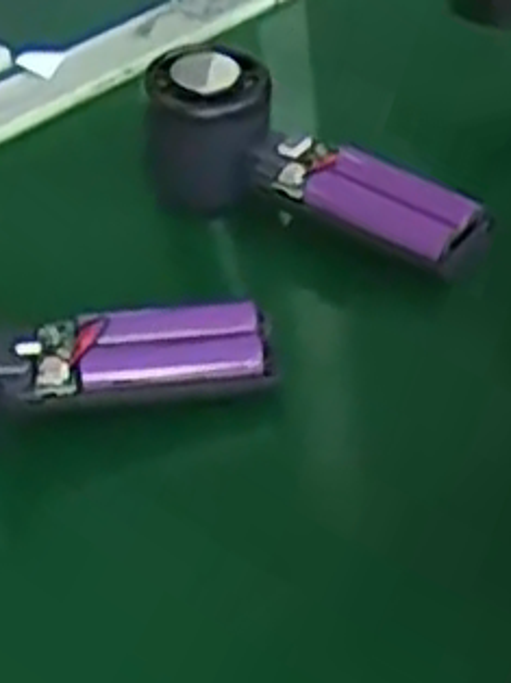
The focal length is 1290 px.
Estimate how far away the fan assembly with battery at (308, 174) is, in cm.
54.0
